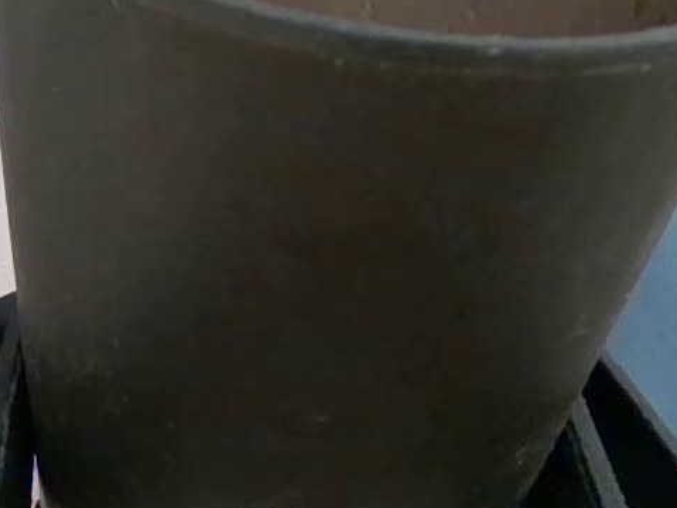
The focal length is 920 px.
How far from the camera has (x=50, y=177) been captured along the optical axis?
5.9cm

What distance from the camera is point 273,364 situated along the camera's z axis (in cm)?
6.1

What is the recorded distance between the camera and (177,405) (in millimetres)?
65

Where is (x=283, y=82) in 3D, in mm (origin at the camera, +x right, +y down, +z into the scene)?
(-3, -9, 48)

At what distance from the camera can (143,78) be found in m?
0.051

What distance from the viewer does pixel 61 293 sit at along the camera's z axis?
6.5 cm

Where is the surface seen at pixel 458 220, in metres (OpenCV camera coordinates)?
(0.006, -0.002, 0.053)

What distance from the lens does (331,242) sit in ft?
0.176

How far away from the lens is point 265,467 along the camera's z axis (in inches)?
2.63

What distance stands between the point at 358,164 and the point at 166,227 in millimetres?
13

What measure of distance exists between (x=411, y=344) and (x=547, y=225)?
11 millimetres

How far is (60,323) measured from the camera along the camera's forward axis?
6.6cm

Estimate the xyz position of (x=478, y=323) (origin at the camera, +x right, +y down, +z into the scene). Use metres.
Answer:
(0.009, 0.004, 0.060)

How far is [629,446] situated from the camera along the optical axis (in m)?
0.087
